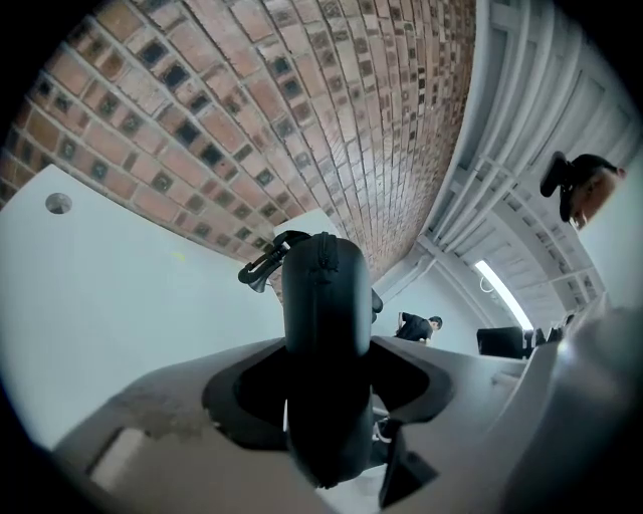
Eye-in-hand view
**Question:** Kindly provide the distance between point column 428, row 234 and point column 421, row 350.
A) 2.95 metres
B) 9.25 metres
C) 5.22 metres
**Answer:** A) 2.95 metres

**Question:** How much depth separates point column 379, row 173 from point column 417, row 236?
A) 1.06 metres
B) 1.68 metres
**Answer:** B) 1.68 metres

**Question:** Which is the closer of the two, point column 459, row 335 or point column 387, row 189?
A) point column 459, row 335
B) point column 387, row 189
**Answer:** B) point column 387, row 189

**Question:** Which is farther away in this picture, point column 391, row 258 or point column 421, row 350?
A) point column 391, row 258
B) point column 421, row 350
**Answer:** A) point column 391, row 258

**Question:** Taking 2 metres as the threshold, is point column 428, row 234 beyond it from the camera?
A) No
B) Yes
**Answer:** B) Yes

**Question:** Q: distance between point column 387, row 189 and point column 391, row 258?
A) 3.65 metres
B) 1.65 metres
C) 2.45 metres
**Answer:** B) 1.65 metres

